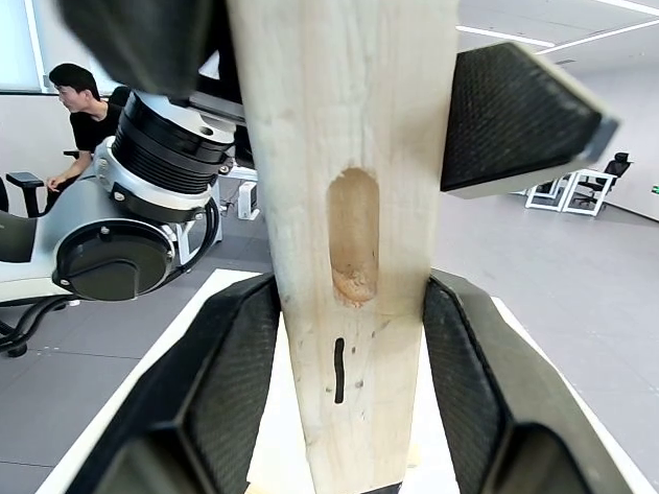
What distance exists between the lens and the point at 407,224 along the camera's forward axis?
77 mm

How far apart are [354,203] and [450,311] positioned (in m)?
0.03

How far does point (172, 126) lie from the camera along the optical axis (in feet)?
0.68

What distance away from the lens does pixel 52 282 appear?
232 millimetres

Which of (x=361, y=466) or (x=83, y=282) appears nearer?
(x=361, y=466)

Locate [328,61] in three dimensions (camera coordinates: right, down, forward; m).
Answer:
(0.000, -0.037, 0.065)

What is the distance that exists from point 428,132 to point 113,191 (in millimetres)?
231

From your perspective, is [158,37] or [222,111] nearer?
[158,37]

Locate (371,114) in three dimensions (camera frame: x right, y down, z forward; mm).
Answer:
(9, -28, 67)

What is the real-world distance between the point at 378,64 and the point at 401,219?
0.107 ft

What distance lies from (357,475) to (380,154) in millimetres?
120

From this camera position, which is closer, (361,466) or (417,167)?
(417,167)

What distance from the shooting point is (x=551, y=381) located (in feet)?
0.17

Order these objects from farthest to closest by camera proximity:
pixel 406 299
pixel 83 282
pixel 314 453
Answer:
pixel 83 282 > pixel 314 453 > pixel 406 299

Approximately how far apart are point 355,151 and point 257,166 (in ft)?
0.07

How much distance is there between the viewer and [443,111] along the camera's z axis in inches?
2.67

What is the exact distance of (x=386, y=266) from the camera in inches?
3.21

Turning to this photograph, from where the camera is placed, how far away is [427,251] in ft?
0.26

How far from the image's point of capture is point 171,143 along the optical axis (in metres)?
0.21

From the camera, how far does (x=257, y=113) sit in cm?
6.9

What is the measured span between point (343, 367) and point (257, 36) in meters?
0.09

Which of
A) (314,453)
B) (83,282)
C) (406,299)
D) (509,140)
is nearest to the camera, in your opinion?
(509,140)

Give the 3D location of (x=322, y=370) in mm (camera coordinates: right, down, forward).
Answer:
(-2, 38, 95)
